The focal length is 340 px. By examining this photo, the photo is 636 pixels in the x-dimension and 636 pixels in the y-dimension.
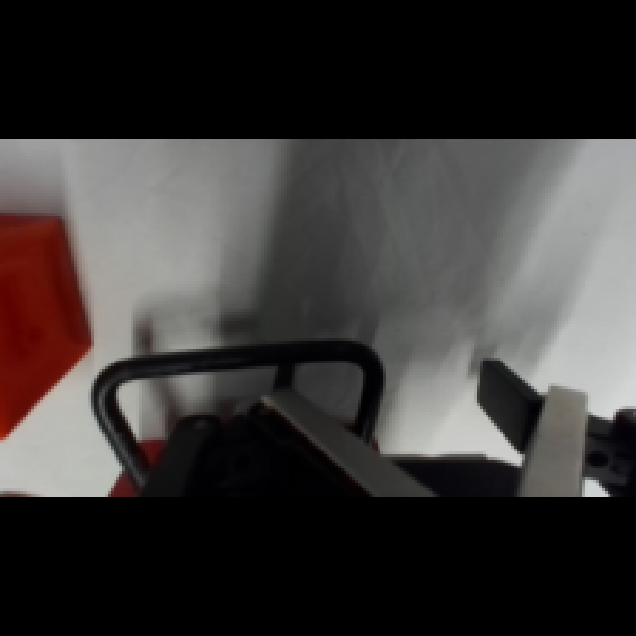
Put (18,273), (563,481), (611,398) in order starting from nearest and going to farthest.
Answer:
(563,481) < (18,273) < (611,398)

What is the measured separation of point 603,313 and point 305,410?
0.153m

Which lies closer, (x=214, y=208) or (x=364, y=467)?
(x=364, y=467)

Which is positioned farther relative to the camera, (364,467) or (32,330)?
(32,330)

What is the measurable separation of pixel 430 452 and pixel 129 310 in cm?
16.7

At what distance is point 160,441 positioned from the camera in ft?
0.554

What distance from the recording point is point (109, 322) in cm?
14.2

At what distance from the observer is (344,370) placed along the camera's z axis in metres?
0.162

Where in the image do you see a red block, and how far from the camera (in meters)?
[35,319], 0.113 meters

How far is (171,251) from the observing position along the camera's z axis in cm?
13.2

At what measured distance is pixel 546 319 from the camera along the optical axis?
0.523ft

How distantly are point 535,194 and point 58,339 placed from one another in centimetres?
18.9

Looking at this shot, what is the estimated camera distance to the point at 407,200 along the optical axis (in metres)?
0.132

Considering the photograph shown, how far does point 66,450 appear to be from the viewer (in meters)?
0.168

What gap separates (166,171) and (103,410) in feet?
0.281

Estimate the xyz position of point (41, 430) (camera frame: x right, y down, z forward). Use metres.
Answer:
(-0.131, 0.051, 0.162)

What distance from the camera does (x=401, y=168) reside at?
0.127 m

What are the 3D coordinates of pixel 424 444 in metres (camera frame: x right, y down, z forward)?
(0.057, 0.067, 0.187)
